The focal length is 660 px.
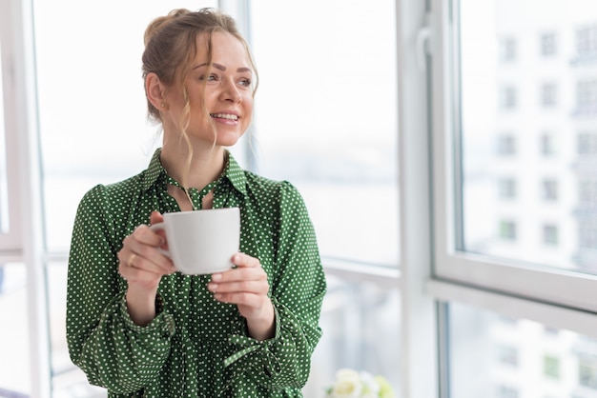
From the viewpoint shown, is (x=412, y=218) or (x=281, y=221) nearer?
(x=281, y=221)

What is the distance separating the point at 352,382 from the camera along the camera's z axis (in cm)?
169

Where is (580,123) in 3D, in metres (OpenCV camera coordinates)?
(0.57, -0.15, 1.34)

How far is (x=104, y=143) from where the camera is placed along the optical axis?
229 centimetres

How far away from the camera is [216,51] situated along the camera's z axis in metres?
1.08

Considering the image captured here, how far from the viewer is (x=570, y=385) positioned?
4.80 ft

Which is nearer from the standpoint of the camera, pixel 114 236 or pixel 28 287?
pixel 114 236

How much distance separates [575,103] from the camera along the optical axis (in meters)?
1.35

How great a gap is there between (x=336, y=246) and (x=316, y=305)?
0.93 metres

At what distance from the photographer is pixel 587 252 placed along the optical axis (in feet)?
4.44

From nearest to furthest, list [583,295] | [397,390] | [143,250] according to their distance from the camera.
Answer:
1. [143,250]
2. [583,295]
3. [397,390]

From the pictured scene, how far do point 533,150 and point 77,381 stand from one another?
171 cm

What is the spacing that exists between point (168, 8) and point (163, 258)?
164cm

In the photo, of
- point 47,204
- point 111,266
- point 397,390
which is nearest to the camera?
point 111,266

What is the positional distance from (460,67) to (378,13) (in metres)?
0.31

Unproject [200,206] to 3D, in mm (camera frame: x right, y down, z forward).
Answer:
(-166, 12, 1125)

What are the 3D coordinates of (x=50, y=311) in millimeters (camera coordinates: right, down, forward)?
(-849, 386, 2260)

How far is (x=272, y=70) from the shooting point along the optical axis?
2275mm

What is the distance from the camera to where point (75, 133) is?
2279mm

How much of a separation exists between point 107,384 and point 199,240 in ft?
1.18

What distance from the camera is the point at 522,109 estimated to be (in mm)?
1492

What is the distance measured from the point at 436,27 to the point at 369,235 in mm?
622

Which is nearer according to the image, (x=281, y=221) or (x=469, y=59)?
(x=281, y=221)
